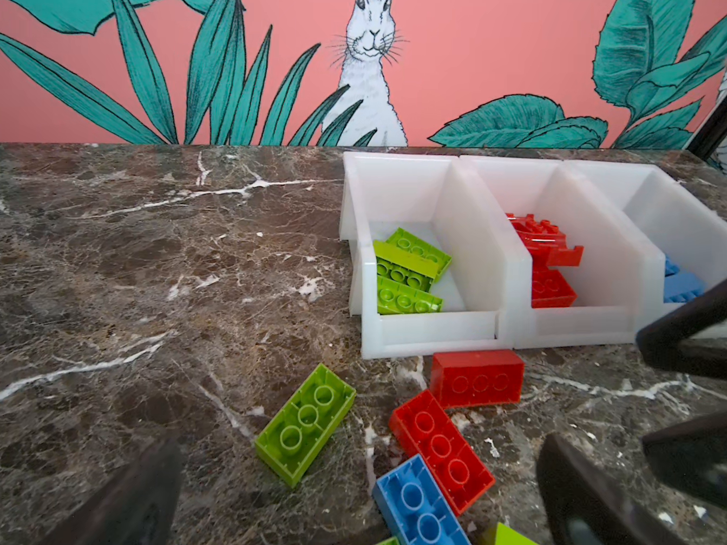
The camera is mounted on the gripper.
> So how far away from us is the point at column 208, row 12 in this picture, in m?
0.402 m
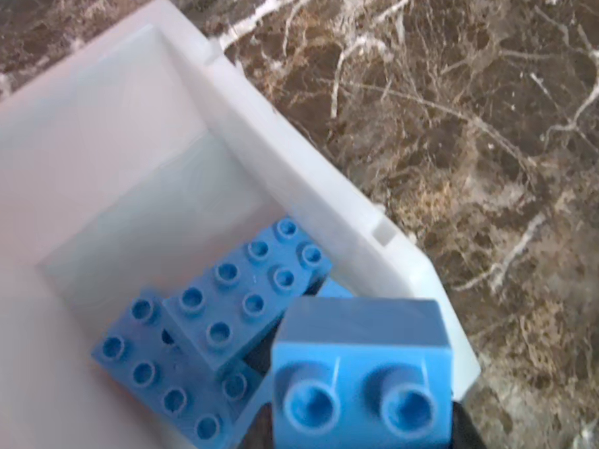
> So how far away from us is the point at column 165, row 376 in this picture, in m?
0.187 m
